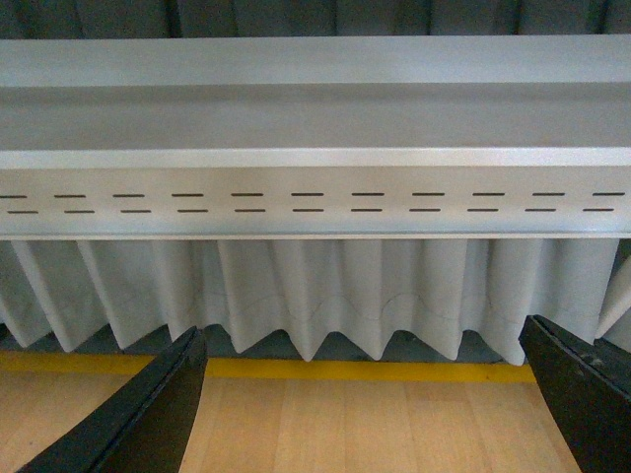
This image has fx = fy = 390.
Of the point at [155, 254] and the point at [85, 427], the one farther from the camera is the point at [155, 254].
Of the pair the point at [386, 411] and the point at [297, 160], the one farther out is the point at [386, 411].
From the look of it, the point at [340, 316] is 79.4 cm from the camera.
The picture puts the point at [38, 299] at a depth of 76.6 cm.
In camera coordinates, the point at [385, 392] has a depth of 75.3 cm.
Taking depth into account, the point at [385, 392] and the point at [155, 254] are 50.4 cm apart.
